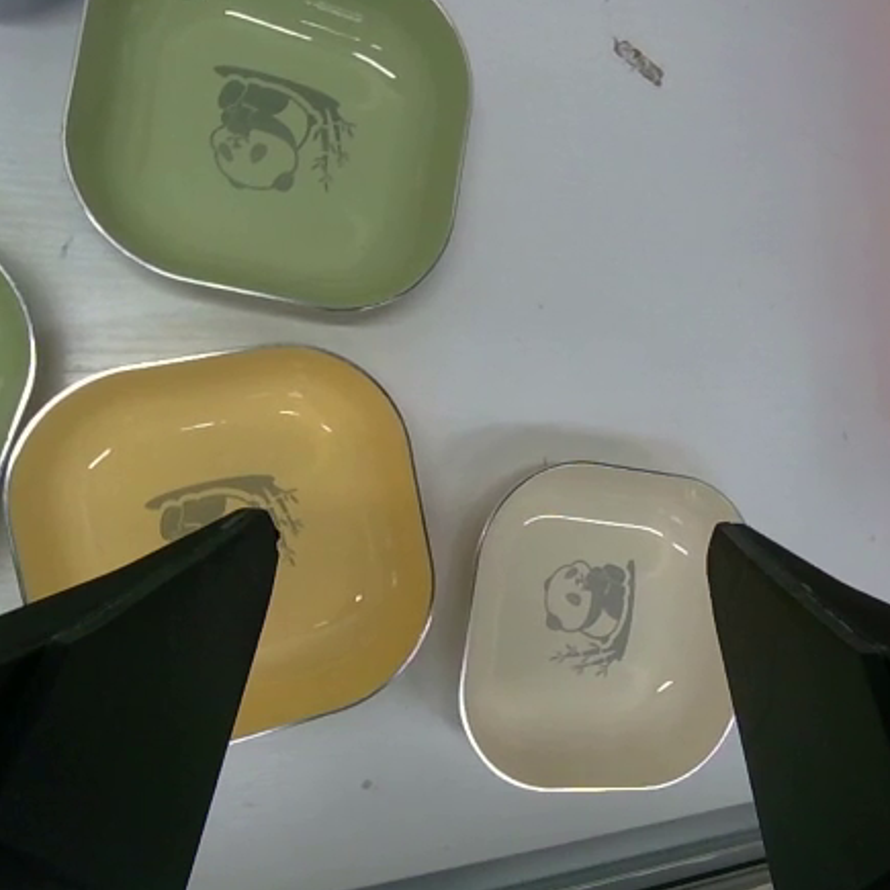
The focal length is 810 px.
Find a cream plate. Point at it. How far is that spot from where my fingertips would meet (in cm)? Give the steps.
Where the fingertips would meet: at (486, 533), depth: about 14.9 cm
Cream plate: at (571, 713), depth: about 38.4 cm
Ahead = object depth - fingertip depth = 38.4 - 14.9 = 23.5 cm
Right of the fingertips: about 3.1 cm
Down from the fingertips: about 11.3 cm
Straight-line distance = sqrt(ahead^2 + right^2 + down^2) = sqrt(23.5^2 + 3.1^2 + 11.3^2) = 26.3 cm
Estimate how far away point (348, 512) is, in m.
0.341
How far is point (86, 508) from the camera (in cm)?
30.2
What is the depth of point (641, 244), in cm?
40.0
